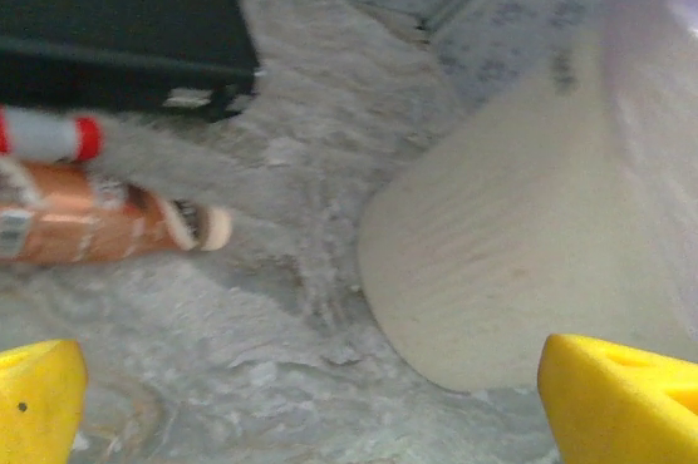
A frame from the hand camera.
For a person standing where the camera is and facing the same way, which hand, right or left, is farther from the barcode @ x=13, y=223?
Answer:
right
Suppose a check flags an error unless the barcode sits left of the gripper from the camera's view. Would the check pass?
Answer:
yes
